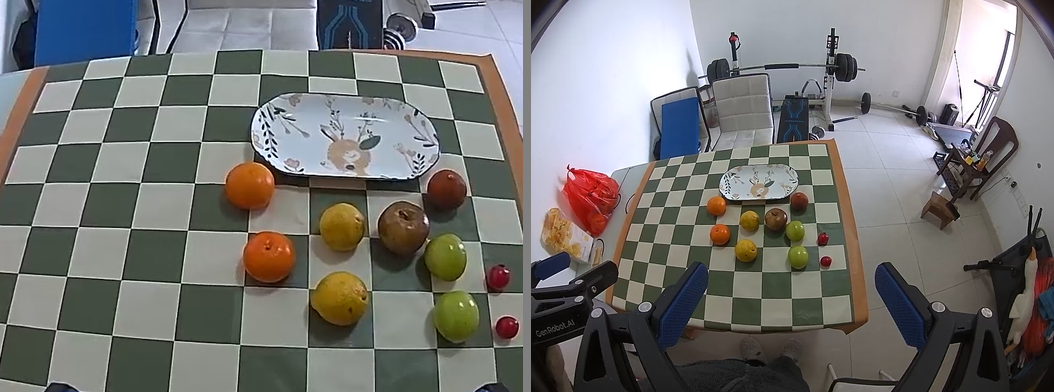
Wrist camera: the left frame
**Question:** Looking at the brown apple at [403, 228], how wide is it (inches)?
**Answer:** Approx. 2.6 in.

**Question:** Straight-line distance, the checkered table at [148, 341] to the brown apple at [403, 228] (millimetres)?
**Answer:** Approx. 330 mm.

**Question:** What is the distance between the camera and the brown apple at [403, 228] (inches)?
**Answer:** Approx. 21.2 in.

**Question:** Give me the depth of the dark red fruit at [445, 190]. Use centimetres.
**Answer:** Approx. 57.3 cm.

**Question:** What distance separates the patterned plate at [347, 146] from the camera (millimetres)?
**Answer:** Approx. 648 mm.

